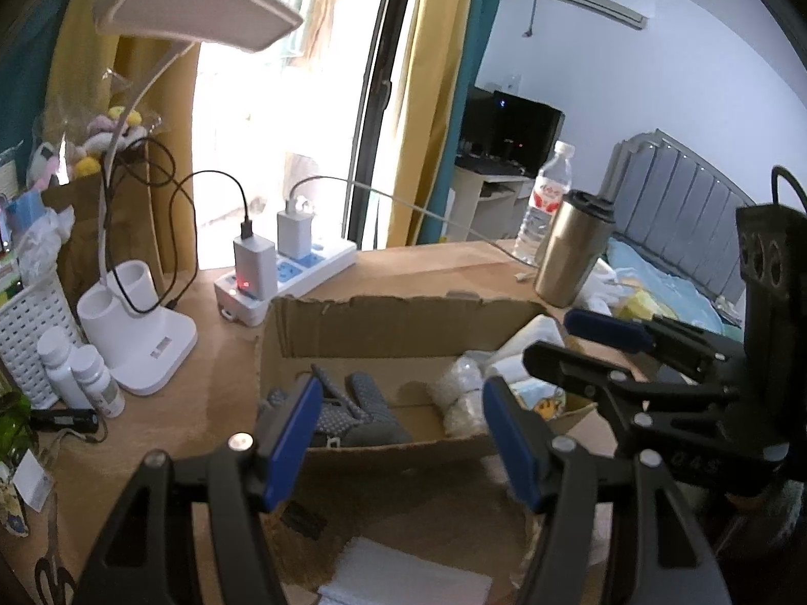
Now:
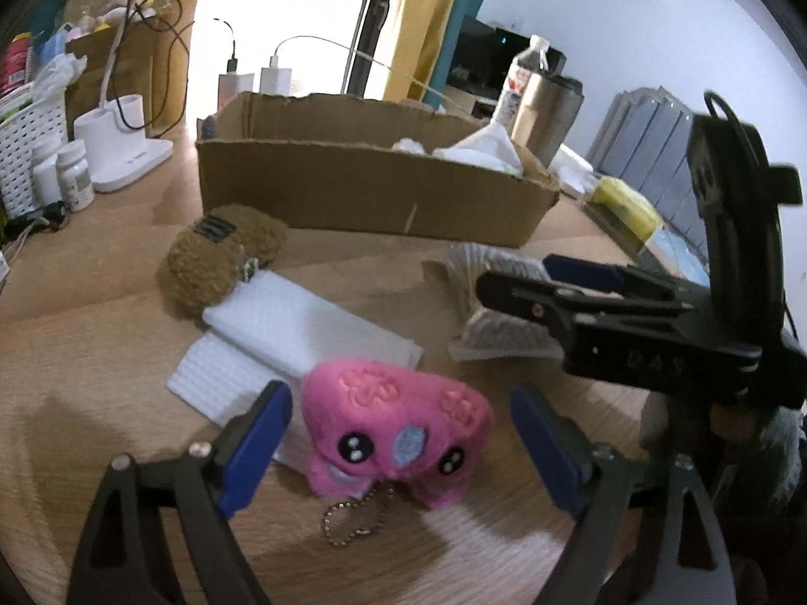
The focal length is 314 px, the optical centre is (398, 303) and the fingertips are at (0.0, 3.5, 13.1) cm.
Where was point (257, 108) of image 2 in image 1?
[292, 315]
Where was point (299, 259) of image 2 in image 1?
[380, 513]
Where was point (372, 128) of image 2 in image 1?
[419, 327]
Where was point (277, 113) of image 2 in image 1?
[316, 321]
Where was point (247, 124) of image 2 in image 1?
[282, 331]
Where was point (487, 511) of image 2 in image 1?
out of view
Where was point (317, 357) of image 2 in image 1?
out of view
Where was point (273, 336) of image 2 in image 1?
[384, 600]
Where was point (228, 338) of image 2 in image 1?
[344, 602]
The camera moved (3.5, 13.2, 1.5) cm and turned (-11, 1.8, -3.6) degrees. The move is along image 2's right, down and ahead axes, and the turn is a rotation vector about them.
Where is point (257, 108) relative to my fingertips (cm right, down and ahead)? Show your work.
Same point in image 1: (292, 315)
Lens distortion: too large to triangulate
Depth by eye ≈ 21.9 cm
Right of the camera ≈ -12.6 cm
Down from the camera ≈ -17.4 cm
From the fingertips = (right, down, depth) − fingertips = (-12.6, -17.4, 21.9) − (0.0, 3.5, 13.1) = (-12.6, -20.9, 8.8) cm
Between the fingers? no
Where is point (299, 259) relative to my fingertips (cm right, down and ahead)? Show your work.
Same point in image 1: (380, 513)
Lens distortion: too large to triangulate
Depth by eye ≈ 18.4 cm
Right of the camera ≈ -6.1 cm
Down from the camera ≈ -2.7 cm
From the fingertips = (right, down, depth) − fingertips = (-6.1, -2.7, 18.4) − (0.0, 3.5, 13.1) = (-6.1, -6.2, 5.3) cm
Between the fingers? no
